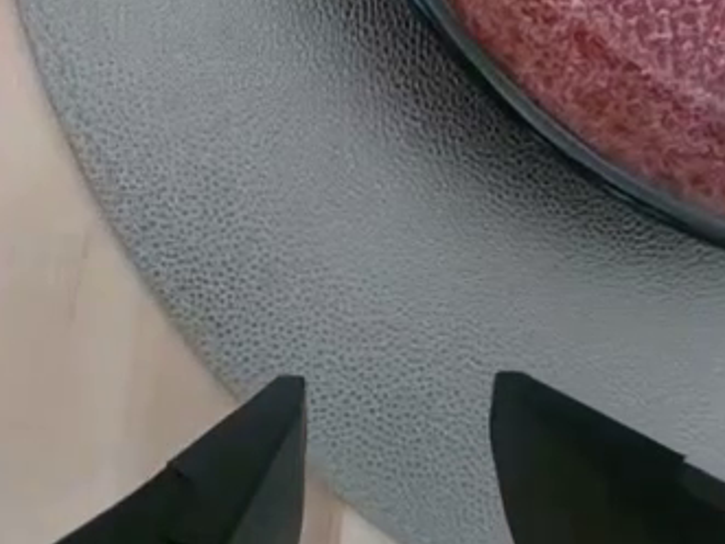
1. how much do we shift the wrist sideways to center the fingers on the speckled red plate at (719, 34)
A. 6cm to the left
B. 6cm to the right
B.
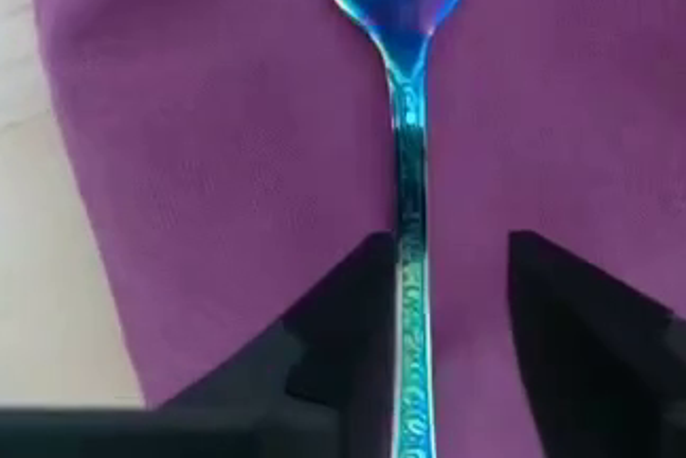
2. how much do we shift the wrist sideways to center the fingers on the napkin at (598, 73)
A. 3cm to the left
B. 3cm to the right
B.
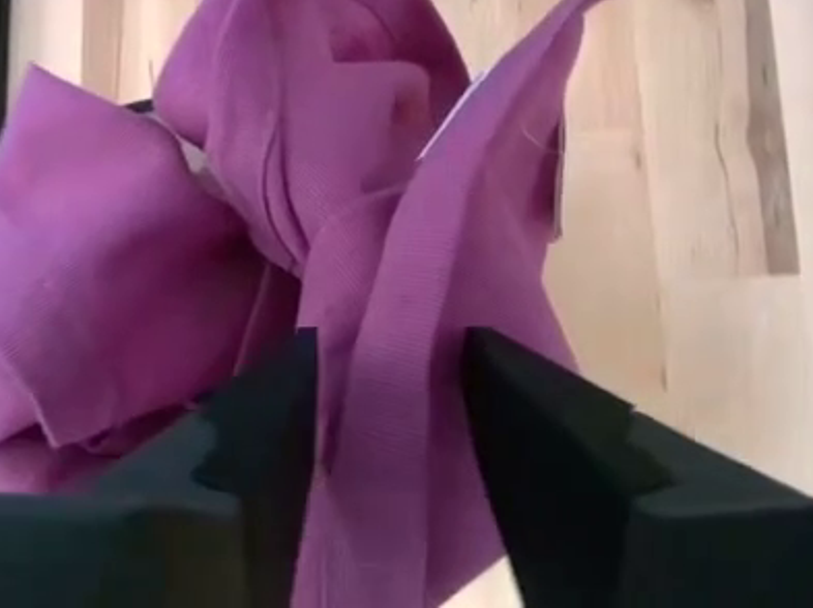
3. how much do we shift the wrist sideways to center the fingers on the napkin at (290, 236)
2cm to the left.
